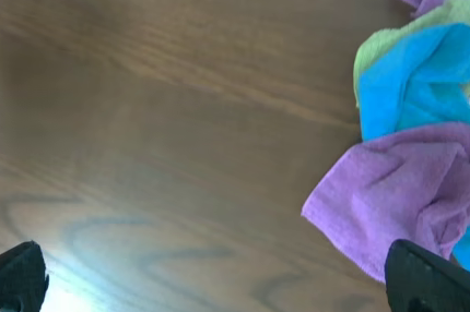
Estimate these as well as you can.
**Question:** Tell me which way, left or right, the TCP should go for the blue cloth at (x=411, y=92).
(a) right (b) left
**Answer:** a

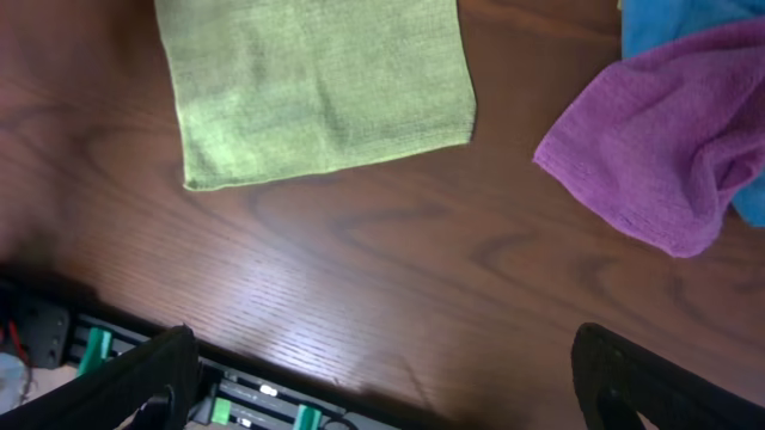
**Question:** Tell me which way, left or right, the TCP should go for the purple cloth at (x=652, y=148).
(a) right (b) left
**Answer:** a

